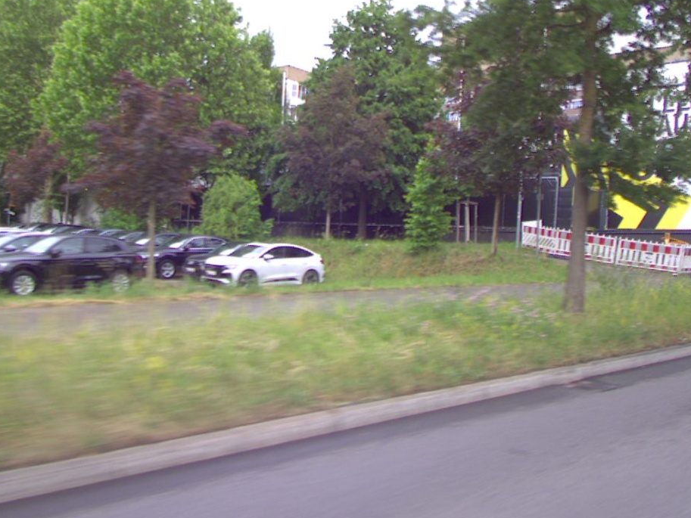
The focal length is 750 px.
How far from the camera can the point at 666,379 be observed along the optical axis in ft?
28.9

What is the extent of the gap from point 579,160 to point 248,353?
647 centimetres

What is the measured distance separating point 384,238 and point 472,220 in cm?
450

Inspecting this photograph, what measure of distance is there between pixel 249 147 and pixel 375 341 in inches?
1375

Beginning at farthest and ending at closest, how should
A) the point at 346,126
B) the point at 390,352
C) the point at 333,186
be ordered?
1. the point at 333,186
2. the point at 346,126
3. the point at 390,352

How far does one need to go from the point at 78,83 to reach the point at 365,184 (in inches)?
626

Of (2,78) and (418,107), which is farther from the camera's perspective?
(2,78)

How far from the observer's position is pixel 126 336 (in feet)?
24.8

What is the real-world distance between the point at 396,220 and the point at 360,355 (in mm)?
32167

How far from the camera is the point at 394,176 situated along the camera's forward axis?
110 ft

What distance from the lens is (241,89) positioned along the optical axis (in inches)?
1597

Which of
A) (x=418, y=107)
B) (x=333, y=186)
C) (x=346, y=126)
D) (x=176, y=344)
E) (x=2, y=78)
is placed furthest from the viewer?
(x=2, y=78)

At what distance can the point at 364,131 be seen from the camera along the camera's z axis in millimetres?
30477

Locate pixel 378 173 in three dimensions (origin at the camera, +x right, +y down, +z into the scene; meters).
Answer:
(1.25, -3.26, 29.83)

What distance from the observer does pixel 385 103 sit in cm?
3407

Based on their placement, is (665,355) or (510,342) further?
(665,355)

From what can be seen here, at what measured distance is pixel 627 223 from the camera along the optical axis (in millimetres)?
34450

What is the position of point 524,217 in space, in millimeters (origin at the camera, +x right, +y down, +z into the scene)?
(7081, -1627, 30901)

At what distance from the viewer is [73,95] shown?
3851 centimetres

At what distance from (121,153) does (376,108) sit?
18983 mm

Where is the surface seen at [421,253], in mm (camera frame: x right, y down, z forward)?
(2650, -193, 27234)

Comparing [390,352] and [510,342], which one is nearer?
[390,352]

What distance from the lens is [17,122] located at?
48.6 metres
